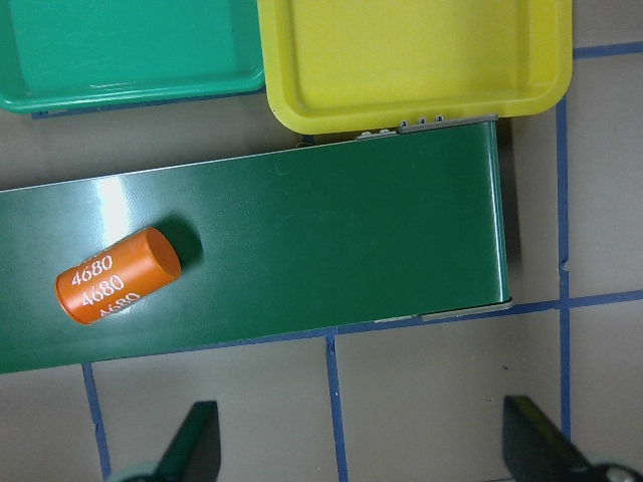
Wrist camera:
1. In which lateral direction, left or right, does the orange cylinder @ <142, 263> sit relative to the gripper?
left
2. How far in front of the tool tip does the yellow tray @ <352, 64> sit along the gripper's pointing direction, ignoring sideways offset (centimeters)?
28.9
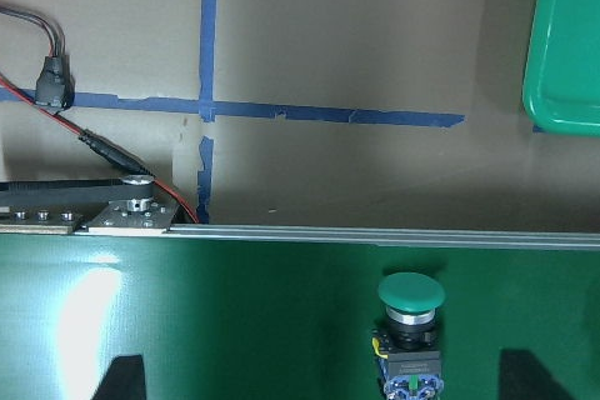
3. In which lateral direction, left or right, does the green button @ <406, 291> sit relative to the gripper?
right
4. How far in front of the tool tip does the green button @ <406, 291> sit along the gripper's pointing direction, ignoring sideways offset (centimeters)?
18.4
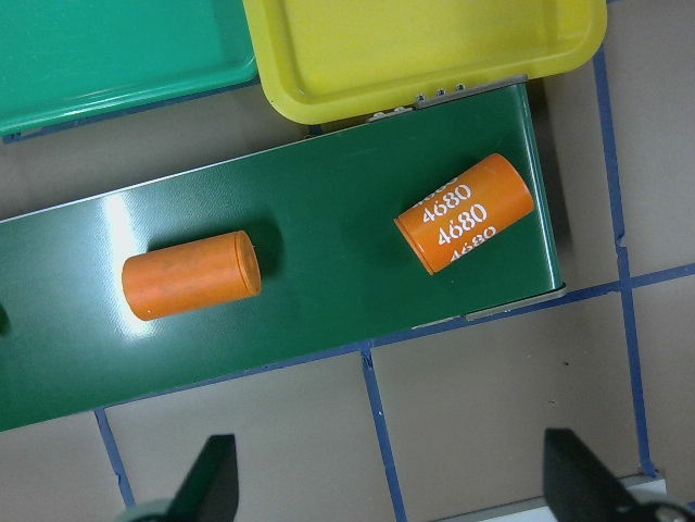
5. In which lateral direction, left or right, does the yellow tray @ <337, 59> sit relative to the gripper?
left
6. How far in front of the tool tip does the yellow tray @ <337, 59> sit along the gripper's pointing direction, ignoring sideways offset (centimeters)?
26.8
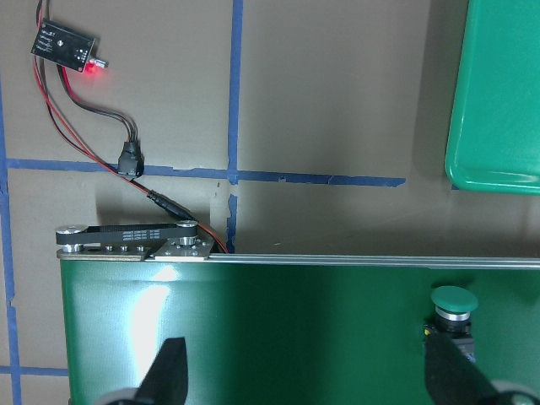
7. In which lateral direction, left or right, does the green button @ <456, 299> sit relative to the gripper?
right
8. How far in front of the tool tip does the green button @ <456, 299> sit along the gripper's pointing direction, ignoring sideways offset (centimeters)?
18.7
